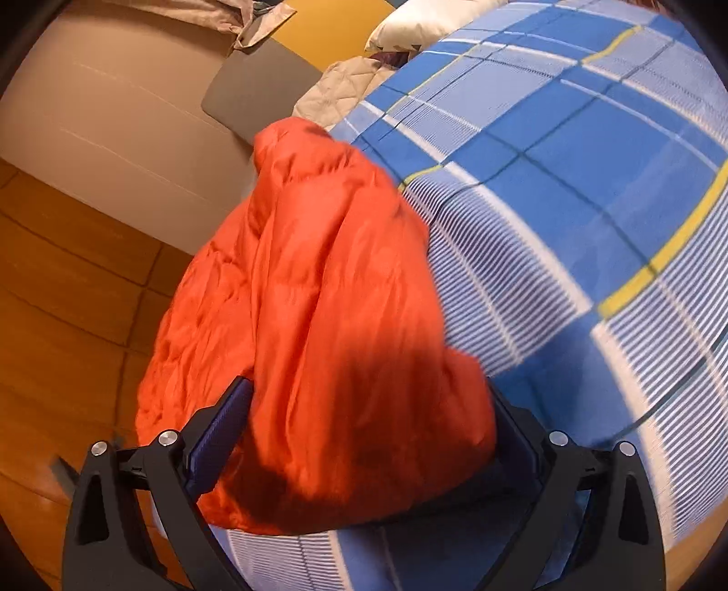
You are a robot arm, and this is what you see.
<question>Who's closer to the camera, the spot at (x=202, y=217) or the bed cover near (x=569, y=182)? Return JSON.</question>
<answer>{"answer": "bed cover near (x=569, y=182)"}</answer>
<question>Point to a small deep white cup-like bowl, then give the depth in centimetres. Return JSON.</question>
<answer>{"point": null, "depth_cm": null}</answer>
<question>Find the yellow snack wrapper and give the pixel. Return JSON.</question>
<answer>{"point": null}</answer>
